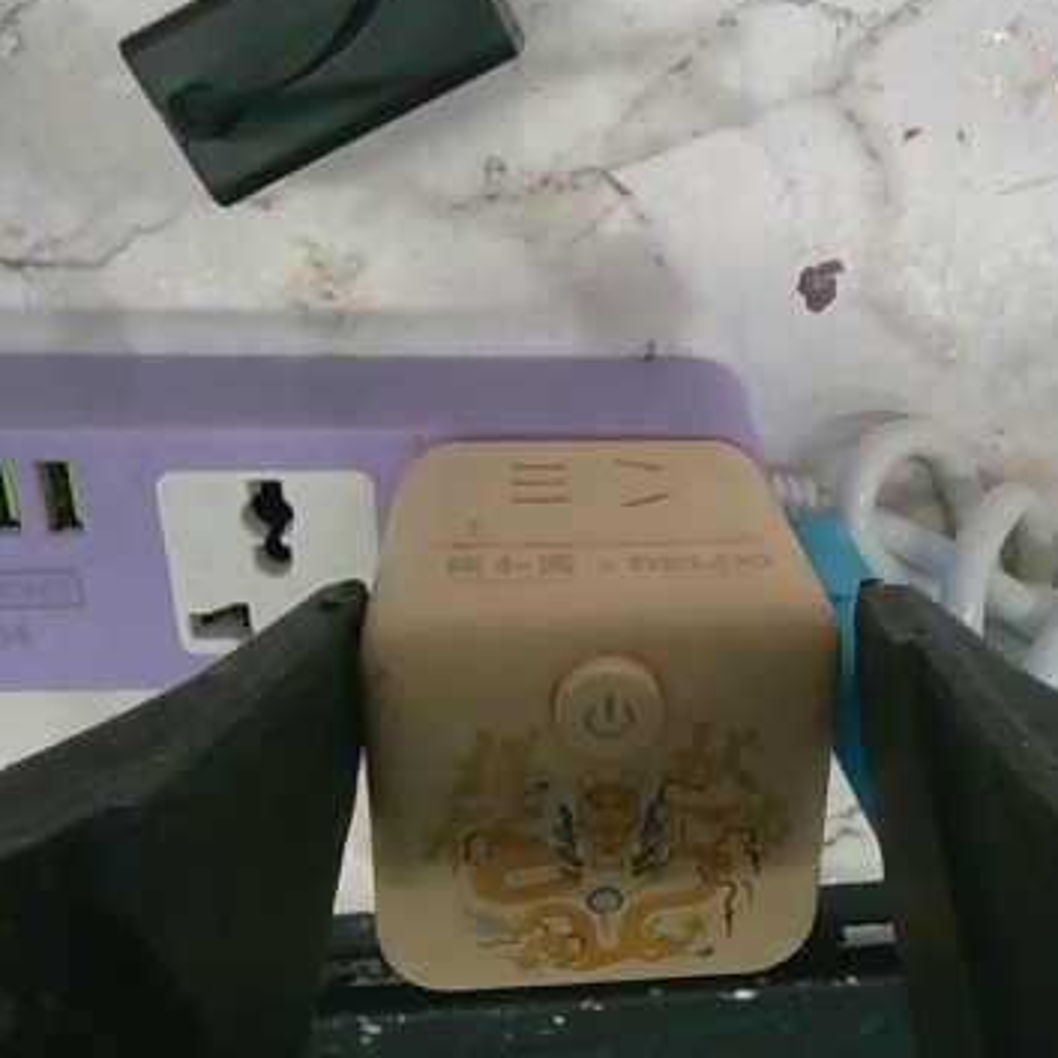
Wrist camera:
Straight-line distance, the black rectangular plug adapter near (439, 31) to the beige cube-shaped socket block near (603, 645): 9 centimetres.
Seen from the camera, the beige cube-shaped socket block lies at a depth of 13 centimetres.
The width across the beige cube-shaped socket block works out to 5 centimetres.
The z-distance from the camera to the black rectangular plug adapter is 16 centimetres.
